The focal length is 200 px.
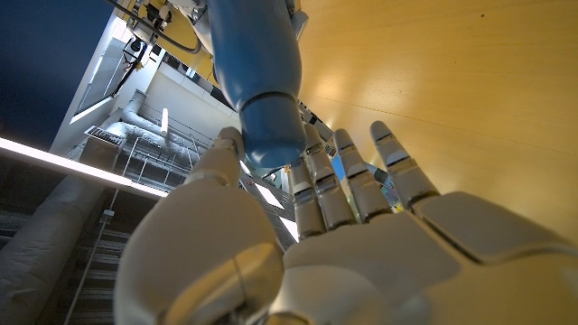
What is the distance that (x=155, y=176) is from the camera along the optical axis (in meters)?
5.148

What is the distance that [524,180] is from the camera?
1.605 ft

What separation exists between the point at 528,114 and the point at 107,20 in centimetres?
475.0

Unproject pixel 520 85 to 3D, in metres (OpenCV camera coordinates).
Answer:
(0.340, -0.119, 0.296)

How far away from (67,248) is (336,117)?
8.598 feet

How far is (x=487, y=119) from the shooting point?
1.301 ft

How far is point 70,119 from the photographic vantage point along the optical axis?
3.638m

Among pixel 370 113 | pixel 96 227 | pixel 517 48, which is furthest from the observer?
pixel 96 227

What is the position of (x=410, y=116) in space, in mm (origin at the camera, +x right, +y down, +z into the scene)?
(341, -146, 570)

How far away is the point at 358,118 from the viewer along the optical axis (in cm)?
84.0

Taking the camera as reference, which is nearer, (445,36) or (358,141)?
(445,36)

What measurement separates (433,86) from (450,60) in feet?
0.259

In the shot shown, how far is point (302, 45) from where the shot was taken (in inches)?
23.52

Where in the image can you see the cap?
[272,135]

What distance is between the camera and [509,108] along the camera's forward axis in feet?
1.120

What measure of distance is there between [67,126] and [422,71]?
18.012 ft

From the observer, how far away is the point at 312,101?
3.463 ft

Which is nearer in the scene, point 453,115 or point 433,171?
point 453,115
